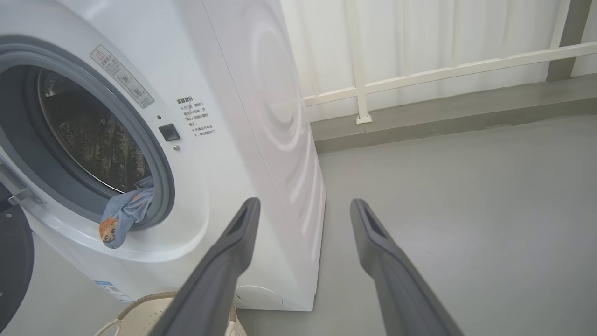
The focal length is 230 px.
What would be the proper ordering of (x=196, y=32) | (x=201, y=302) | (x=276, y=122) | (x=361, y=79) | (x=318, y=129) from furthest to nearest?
(x=318, y=129) → (x=361, y=79) → (x=276, y=122) → (x=196, y=32) → (x=201, y=302)

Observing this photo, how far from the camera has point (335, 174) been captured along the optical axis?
97.2 centimetres

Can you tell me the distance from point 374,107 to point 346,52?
13.33 inches

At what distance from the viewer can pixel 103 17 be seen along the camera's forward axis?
21.4 cm

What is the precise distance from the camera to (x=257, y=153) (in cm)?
32.5

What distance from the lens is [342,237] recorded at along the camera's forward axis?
0.685 meters

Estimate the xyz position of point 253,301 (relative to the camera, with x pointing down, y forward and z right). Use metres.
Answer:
(0.260, 0.514, -0.102)

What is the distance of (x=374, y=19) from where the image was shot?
0.946 m

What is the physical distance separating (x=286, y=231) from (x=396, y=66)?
1.004m

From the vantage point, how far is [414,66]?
3.339 feet

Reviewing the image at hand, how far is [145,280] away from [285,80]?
1.877 ft

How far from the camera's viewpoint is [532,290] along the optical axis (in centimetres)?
43.4

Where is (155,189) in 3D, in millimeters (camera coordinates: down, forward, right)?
(4, 368, -231)

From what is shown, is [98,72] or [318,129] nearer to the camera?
[98,72]

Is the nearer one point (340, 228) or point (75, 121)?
point (75, 121)

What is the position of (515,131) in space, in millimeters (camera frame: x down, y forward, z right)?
(-221, 875, 866)

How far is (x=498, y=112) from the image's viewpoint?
907 millimetres

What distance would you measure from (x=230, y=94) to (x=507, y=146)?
1016 mm

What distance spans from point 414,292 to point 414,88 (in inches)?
52.99

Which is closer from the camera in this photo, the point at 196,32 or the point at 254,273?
the point at 196,32

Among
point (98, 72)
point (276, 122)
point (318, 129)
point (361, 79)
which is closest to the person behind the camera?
point (98, 72)

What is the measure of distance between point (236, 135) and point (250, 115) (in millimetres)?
55

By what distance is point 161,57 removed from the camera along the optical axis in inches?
9.04
